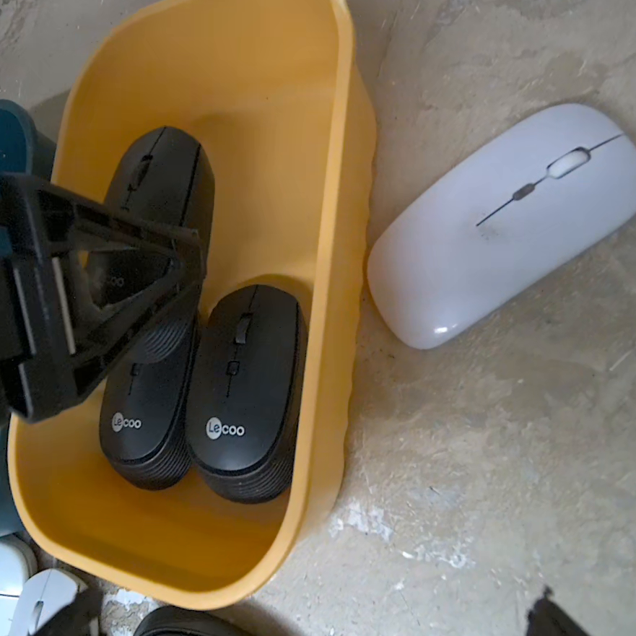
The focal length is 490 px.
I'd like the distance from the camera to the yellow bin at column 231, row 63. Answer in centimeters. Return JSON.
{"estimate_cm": 26.0}
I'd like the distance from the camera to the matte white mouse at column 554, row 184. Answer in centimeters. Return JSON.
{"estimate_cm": 18.3}
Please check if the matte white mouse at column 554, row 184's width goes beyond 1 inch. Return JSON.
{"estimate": true}
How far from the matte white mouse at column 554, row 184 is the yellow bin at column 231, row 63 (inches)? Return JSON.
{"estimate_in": 6.9}
